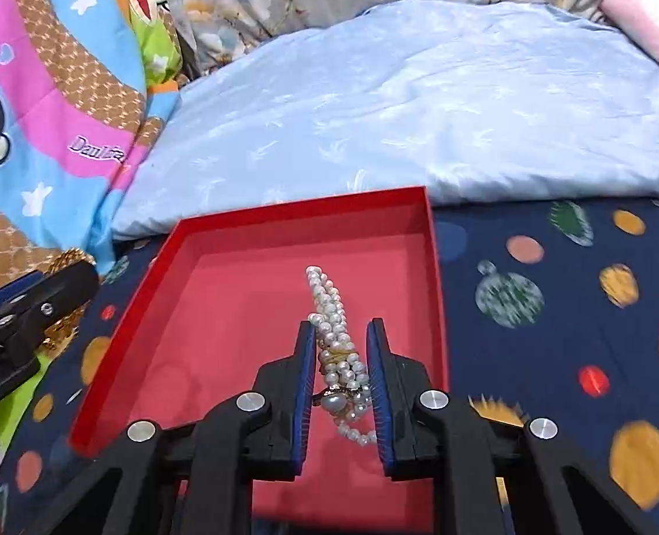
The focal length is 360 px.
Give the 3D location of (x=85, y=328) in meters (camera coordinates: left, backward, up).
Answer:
(0.279, -0.338, -0.074)

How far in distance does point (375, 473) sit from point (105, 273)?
1.331 ft

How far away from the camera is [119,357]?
244 mm

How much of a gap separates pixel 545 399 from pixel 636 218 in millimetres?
221

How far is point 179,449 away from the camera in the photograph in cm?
6.6

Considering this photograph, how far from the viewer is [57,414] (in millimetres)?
257

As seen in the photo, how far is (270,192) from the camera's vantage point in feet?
1.164

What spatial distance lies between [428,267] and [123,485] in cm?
25.8

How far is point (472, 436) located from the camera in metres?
0.063

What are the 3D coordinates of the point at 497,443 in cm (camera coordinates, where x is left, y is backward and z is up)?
(-3.6, -6.5, -3.9)

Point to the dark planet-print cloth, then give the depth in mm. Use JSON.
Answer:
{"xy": [572, 319], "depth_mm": 211}

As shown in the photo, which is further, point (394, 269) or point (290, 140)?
point (290, 140)

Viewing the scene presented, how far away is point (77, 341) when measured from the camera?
32.6 cm

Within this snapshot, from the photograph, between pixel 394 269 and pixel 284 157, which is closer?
pixel 394 269

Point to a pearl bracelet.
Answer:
(333, 319)

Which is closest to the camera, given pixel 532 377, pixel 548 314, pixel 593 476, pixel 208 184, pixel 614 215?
pixel 593 476

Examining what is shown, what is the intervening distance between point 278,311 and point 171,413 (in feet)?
0.394

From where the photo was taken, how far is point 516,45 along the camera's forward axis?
571 millimetres

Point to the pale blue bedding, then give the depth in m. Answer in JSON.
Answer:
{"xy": [456, 116], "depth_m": 0.381}

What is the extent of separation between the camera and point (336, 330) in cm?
12.6
